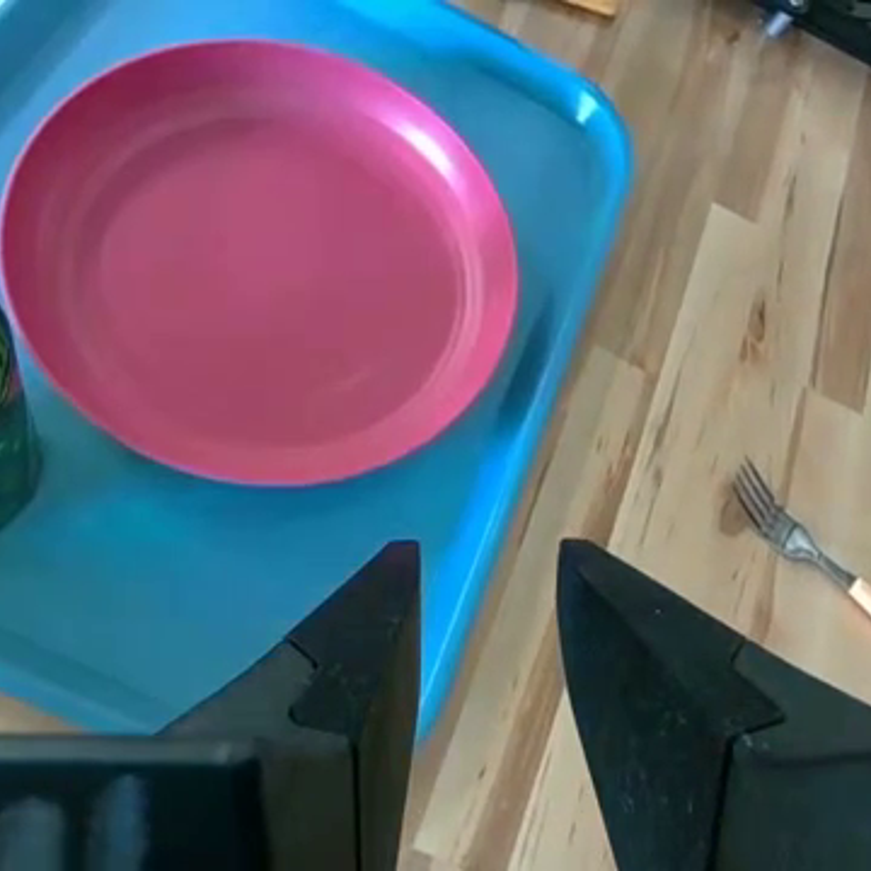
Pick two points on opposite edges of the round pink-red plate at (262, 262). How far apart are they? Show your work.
Actual size: about 24.7 cm
Edges: (1, 263), (514, 263)
Apparent size = 514 - 1 = 513 px
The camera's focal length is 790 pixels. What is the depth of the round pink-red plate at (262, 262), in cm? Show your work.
Distance from the camera = focal length * actual size / apparent size = 790 * 24.7 / 513 = 38.0 cm
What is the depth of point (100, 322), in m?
0.377
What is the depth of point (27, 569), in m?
0.342
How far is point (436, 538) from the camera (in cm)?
39.2
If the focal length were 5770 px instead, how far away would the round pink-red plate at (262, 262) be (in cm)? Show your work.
Distance from the camera = focal length * actual size / apparent size = 5770 * 24.7 / 513 = 277.8 cm
